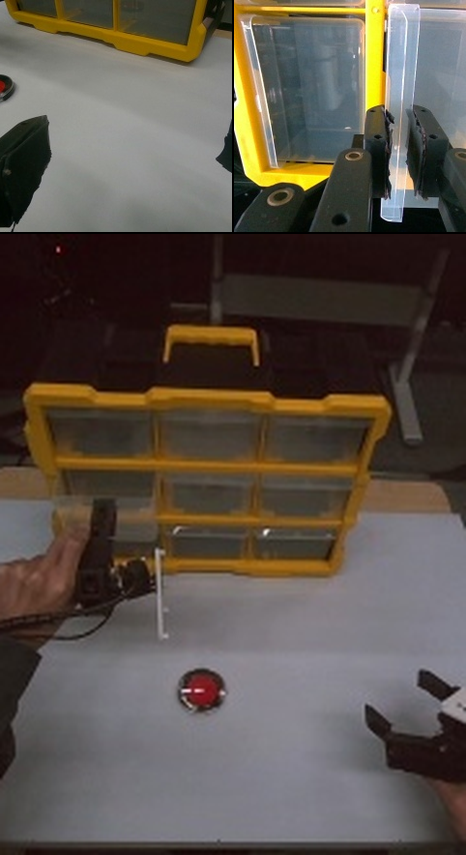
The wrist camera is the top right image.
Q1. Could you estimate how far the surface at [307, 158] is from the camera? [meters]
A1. It's about 0.188 meters away.

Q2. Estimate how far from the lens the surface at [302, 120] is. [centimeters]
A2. It's 17.8 centimeters away.

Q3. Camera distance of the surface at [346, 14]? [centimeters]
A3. About 14.1 centimeters.

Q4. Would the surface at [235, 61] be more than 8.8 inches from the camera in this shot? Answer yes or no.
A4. No

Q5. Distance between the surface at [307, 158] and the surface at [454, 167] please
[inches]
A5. The distance is about 5.7 inches.

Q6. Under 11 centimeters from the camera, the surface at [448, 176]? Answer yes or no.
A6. Yes

